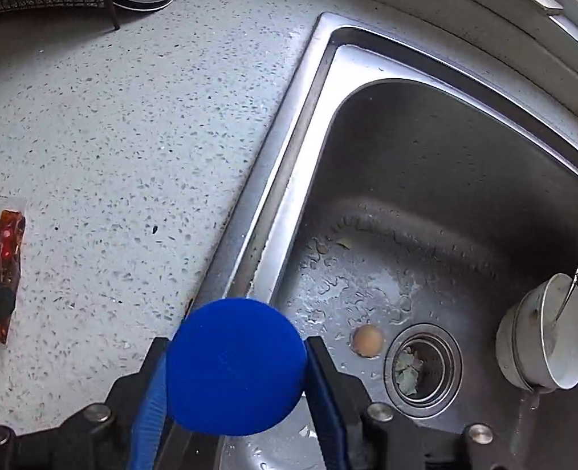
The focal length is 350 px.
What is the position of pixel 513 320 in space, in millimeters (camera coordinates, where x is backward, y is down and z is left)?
(-319, 88, -253)

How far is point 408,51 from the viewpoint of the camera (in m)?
0.243

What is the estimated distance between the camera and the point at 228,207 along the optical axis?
0.170 meters

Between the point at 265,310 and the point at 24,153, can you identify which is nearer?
the point at 265,310

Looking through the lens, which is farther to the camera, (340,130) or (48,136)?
(340,130)

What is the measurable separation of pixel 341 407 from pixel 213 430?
0.041 m

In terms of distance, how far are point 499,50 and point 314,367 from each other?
359 mm

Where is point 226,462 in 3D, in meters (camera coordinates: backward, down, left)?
(-0.132, 0.103, 0.026)

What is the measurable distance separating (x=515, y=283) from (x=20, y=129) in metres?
0.540

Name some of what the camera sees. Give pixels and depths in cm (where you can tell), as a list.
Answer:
- round lid (236, 367): 9.6 cm
- white bowl (544, 341)
- sink (435, 164): 31.3 cm

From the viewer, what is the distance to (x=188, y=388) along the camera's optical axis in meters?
0.092

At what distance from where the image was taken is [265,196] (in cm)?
16.9

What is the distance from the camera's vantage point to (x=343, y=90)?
223mm

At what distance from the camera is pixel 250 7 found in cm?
24.4

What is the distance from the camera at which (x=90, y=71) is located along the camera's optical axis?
0.642 ft

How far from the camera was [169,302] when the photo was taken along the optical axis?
0.480 feet

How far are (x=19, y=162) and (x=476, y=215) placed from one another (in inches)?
16.48
